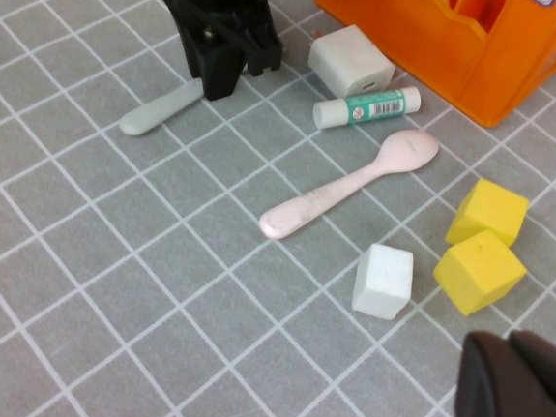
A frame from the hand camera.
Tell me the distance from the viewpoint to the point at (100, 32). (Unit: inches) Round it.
Roughly 19 in
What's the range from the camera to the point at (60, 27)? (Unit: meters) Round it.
Roughly 0.48 m
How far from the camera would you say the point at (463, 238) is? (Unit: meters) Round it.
Roughly 0.40 m
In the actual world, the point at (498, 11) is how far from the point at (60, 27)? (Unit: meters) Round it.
Roughly 0.34 m
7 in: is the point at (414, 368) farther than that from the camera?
Yep
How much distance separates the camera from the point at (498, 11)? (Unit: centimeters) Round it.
Roughly 44 cm
